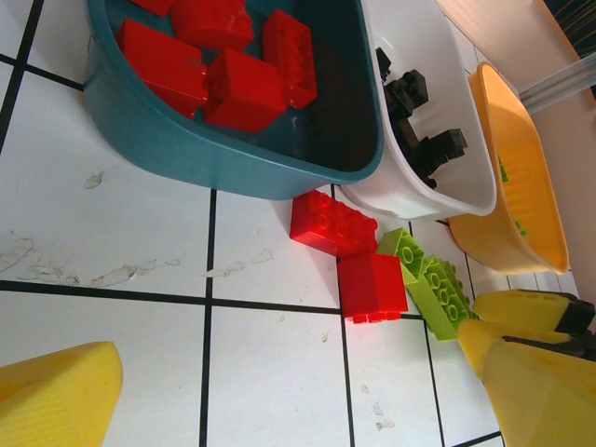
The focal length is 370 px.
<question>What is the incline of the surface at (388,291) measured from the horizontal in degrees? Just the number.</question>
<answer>2</answer>
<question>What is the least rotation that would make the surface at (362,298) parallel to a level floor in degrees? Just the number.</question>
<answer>87</answer>
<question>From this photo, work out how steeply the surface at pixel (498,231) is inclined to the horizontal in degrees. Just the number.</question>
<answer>76</answer>
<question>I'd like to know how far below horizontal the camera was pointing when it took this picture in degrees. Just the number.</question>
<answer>46</answer>
